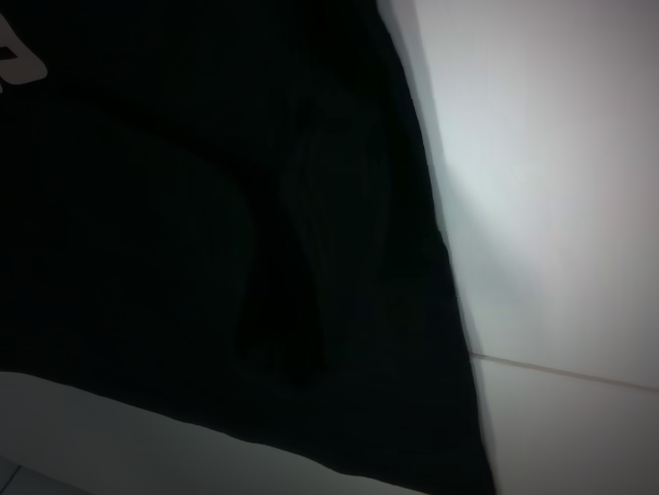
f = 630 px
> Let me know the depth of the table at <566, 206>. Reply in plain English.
Somewhere near 23.5 cm.
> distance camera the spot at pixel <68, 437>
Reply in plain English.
Its depth is about 77.9 cm.
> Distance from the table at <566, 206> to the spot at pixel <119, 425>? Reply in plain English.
It's about 55.7 cm.
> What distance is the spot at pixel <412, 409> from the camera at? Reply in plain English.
About 37.4 cm.
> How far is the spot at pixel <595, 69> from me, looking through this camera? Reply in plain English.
Around 19.3 cm.
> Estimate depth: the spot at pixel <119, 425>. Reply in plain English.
The spot at pixel <119, 425> sits about 65.2 cm away.
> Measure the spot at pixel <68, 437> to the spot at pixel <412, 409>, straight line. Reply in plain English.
Approximately 56.9 cm.
